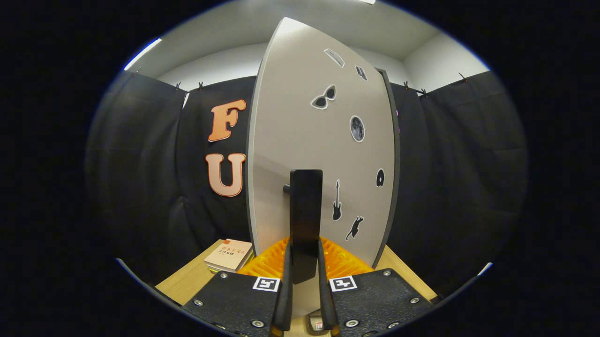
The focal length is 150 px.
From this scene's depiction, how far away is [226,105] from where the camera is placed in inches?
31.43

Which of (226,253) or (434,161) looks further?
(434,161)

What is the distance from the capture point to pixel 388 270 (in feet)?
0.209

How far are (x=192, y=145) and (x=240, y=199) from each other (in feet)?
1.780

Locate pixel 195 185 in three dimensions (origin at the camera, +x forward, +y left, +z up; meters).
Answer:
(0.833, 0.723, -0.083)

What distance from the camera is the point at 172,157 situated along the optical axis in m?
0.744

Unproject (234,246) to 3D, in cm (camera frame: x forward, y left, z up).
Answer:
(59.6, 33.1, -39.2)

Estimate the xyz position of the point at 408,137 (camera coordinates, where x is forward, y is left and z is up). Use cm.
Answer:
(78.2, -65.6, 26.8)

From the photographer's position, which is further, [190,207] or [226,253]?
[190,207]

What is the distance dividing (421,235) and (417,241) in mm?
58

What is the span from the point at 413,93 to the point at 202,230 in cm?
189.8

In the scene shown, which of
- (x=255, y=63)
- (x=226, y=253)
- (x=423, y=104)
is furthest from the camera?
(x=255, y=63)

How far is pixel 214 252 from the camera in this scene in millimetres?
516

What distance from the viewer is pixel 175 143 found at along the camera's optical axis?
75.9 cm

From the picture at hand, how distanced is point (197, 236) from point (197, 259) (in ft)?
1.197

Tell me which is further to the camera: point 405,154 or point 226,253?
point 405,154

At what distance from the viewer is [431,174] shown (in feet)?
2.504

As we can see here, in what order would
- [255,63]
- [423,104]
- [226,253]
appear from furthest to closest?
1. [255,63]
2. [423,104]
3. [226,253]

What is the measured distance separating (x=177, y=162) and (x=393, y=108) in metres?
1.190

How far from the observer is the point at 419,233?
0.788 m

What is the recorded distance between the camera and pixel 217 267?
433mm

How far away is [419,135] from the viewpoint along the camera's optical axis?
76.8cm

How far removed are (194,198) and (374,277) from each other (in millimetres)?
1098
